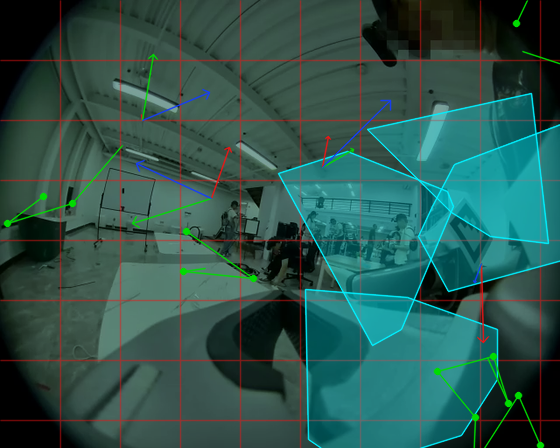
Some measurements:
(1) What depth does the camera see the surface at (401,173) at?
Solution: 2.30m
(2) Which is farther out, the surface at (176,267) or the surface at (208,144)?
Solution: the surface at (208,144)
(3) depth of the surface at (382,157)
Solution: 2.23m
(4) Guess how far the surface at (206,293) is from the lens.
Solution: 0.51m
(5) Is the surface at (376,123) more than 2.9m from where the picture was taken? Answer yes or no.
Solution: no
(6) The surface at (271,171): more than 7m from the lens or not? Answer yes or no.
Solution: no
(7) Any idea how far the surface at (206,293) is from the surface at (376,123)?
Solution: 2.79m
